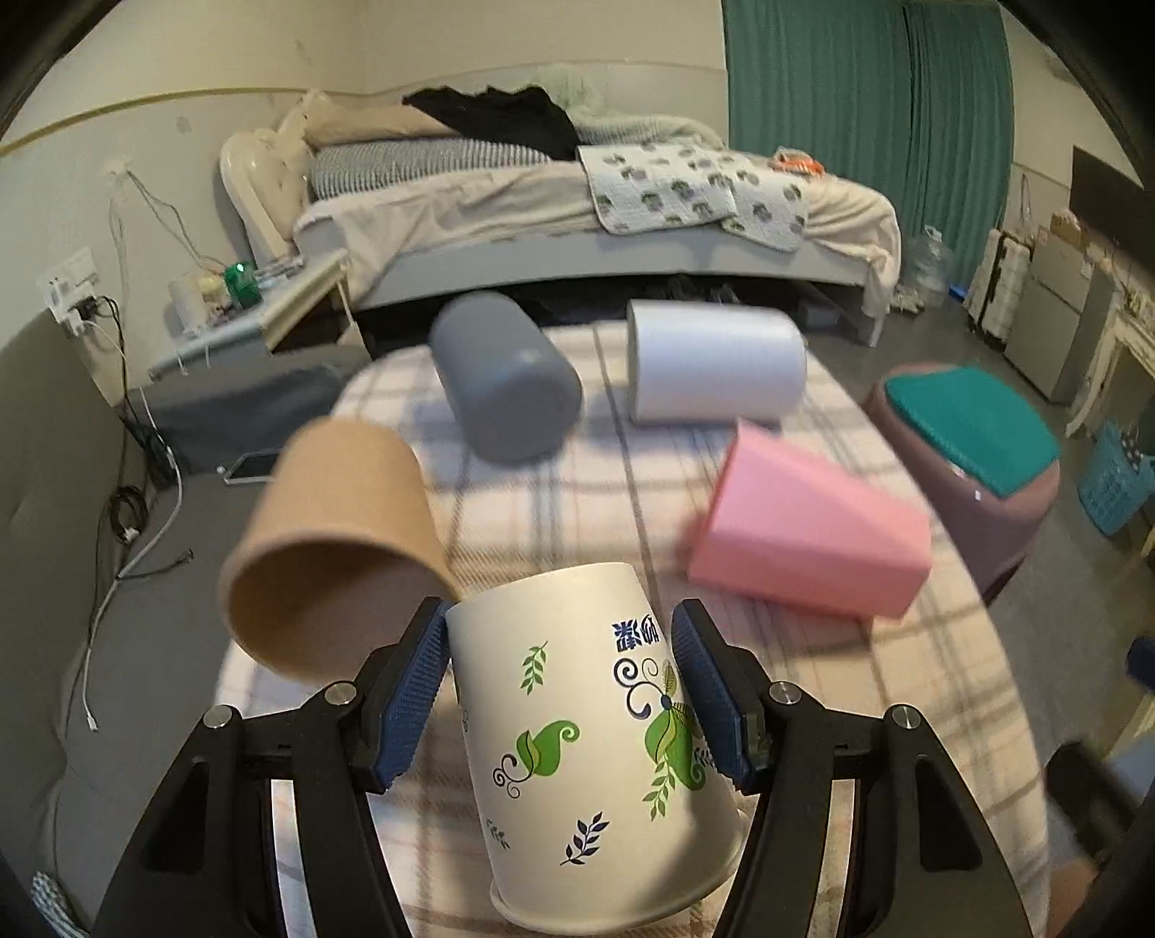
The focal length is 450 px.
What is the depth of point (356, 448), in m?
0.161
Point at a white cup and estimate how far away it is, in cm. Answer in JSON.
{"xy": [611, 825], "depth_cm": 7.1}
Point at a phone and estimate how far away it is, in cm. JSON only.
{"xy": [254, 467], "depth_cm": 58.9}
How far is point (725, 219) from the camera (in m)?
1.038
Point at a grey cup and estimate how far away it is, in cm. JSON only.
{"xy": [511, 389], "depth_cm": 21.6}
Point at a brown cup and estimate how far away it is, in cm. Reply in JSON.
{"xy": [338, 555], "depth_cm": 20.3}
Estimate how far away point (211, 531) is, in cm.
50.8
